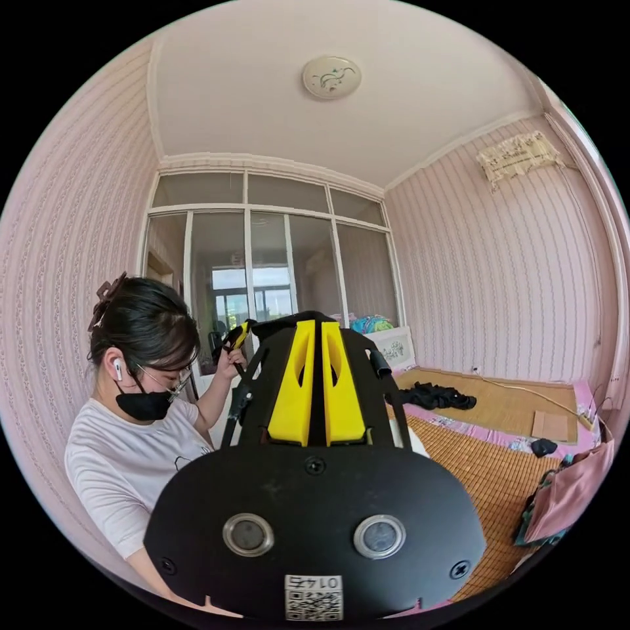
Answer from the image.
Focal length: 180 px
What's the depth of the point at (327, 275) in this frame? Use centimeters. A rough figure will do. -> roughly 196 centimeters
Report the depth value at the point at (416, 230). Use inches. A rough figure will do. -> roughly 76 inches
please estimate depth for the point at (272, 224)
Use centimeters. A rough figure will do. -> roughly 169 centimeters
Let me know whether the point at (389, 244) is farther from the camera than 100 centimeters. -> yes
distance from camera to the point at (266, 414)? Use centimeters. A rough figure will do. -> roughly 6 centimeters
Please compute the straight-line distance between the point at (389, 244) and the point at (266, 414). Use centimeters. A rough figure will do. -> roughly 270 centimeters
